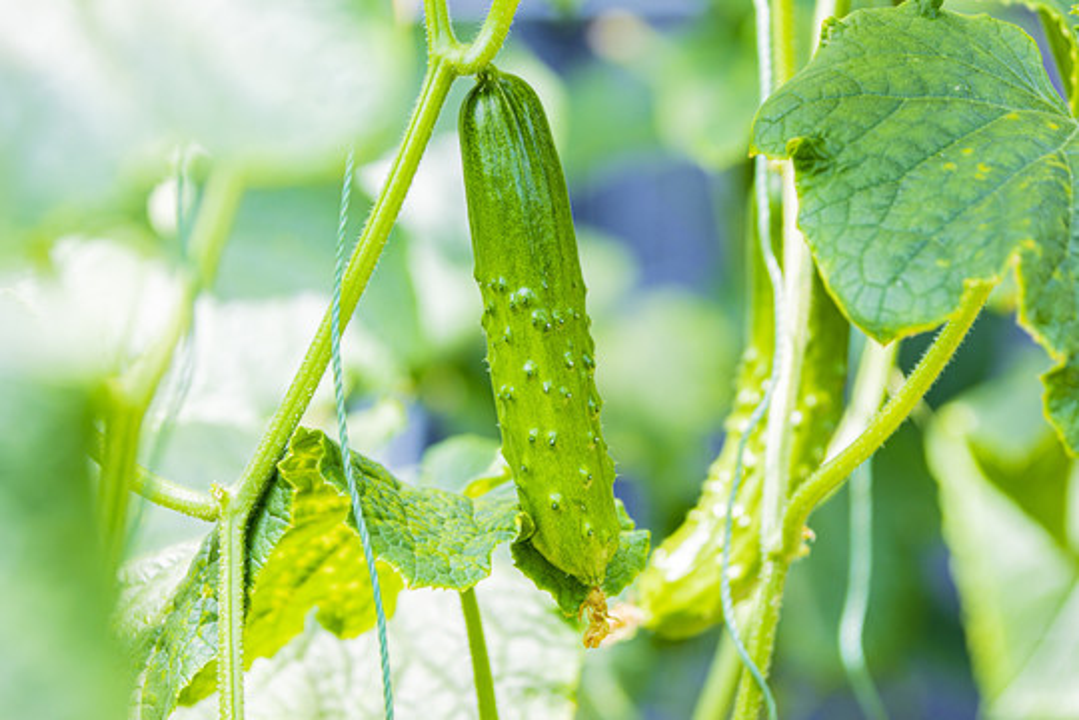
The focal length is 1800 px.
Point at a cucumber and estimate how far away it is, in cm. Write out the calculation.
Position in the image: (536, 325)
Edges: (492, 69), (588, 585)
Size in pixels = √((588 − 492)² + (585 − 69)²) = 525 px
Real size ≈ 15.8 cm
Distance = focal length × real size ÷ size in pixels = 1800 × 15.8 ÷ 525 = 54.2 cm
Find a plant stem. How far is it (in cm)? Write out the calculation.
Position in the image: (350, 285)
Edges: (246, 513), (450, 69)
Size in pixels = √((450 − 246)² + (513 − 69)²) = 489 px
Real size ≈ 14.4 cm
Distance = focal length × real size ÷ size in pixels = 1800 × 14.4 ÷ 489 = 53.0 cm
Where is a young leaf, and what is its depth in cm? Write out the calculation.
Position in the image: (412, 517)
Edges: (286, 455), (490, 555)
Size in pixels = √((490 − 286)² + (555 − 455)²) = 227 px
Real size ≈ 6.8 cm
Distance = focal length × real size ÷ size in pixels = 1800 × 6.8 ÷ 227 = 53.9 cm
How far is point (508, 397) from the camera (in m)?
0.544
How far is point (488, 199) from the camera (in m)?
0.539
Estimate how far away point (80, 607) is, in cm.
31.7
